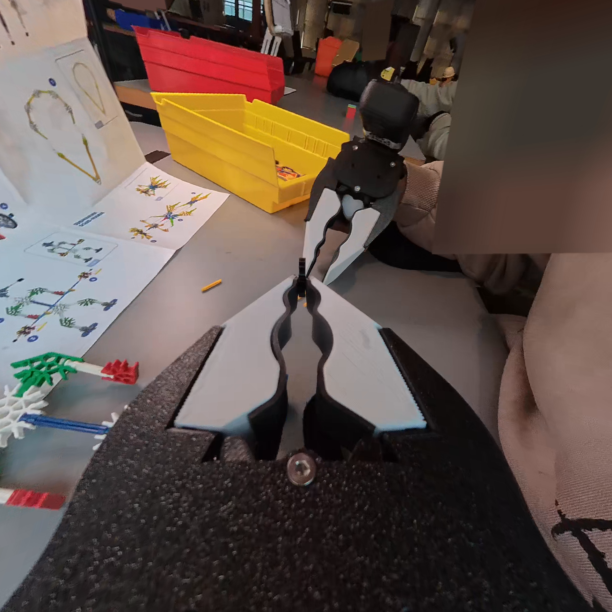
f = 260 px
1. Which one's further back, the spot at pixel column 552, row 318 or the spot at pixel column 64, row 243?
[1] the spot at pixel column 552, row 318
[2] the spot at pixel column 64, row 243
2
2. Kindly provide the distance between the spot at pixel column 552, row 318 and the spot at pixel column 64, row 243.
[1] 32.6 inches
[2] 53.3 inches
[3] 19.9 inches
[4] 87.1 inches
3
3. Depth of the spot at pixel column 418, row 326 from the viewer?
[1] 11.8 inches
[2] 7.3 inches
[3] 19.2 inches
1
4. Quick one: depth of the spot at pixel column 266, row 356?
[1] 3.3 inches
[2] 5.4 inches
1
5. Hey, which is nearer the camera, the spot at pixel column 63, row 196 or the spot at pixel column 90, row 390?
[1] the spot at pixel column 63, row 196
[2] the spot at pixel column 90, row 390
2
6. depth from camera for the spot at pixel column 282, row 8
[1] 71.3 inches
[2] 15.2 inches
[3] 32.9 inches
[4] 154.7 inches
3
